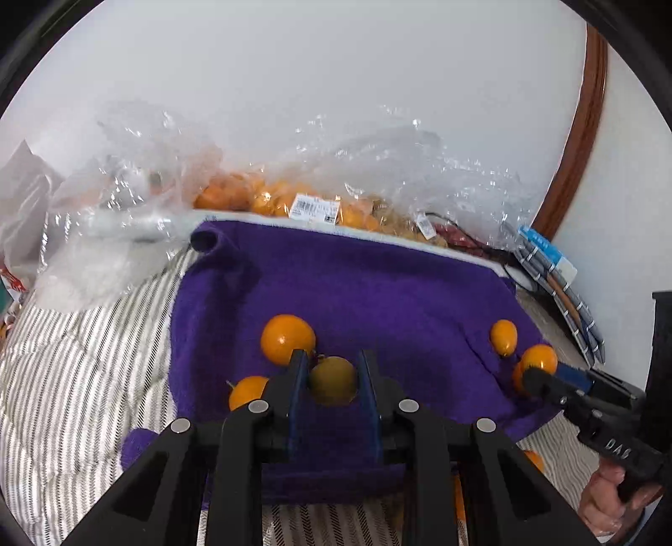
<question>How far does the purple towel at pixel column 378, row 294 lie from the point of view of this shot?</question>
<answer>Along the camera's viewing axis, the purple towel at pixel column 378, row 294 is 246 mm out.</answer>
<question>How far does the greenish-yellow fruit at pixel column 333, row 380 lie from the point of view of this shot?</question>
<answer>Along the camera's viewing axis, the greenish-yellow fruit at pixel column 333, row 380 is 110 mm out.</answer>
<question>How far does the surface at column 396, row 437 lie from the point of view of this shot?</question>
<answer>Along the camera's viewing axis, the surface at column 396, row 437 is 68 mm out.</answer>
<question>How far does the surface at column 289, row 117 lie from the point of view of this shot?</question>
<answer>Along the camera's viewing axis, the surface at column 289, row 117 is 303 mm out.</answer>
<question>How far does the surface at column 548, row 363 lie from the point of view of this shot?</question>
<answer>Along the camera's viewing axis, the surface at column 548, row 363 is 144 mm out.</answer>
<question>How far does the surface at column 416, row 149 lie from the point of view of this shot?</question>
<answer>Along the camera's viewing axis, the surface at column 416, row 149 is 358 mm out.</answer>
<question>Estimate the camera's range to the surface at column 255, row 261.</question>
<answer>In this image, the depth of the surface at column 255, row 261 is roughly 221 mm.</answer>
